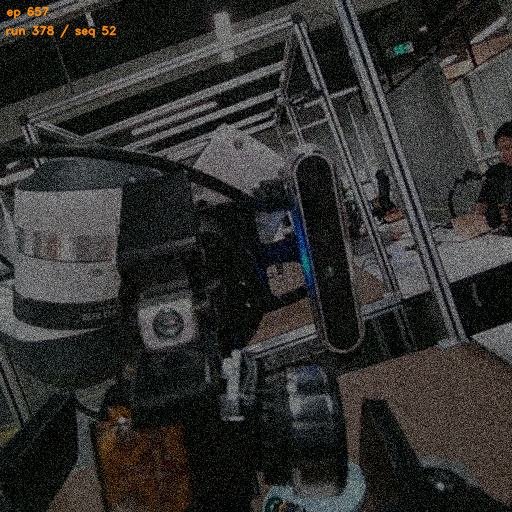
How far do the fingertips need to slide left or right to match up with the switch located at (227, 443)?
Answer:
right: 0.1in
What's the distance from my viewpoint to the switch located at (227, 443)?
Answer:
roughly 5.7in
